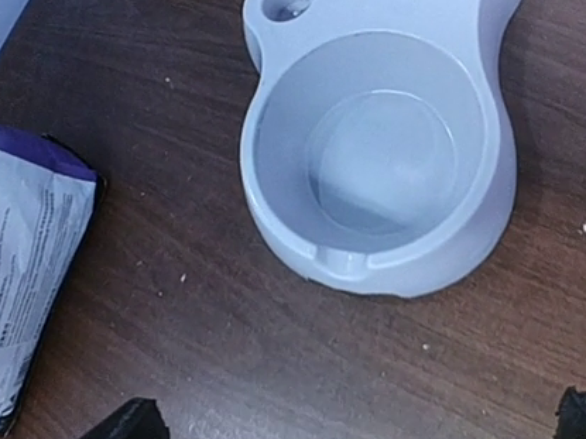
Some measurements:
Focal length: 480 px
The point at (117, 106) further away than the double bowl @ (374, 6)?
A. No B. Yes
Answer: B
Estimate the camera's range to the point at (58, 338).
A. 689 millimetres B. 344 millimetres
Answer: B
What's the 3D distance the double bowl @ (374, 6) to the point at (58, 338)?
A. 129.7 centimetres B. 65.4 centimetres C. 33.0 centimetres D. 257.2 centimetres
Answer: C
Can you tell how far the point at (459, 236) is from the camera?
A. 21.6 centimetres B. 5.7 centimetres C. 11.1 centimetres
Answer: A
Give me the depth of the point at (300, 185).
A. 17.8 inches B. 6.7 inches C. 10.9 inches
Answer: C
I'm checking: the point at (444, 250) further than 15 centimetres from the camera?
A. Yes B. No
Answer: A
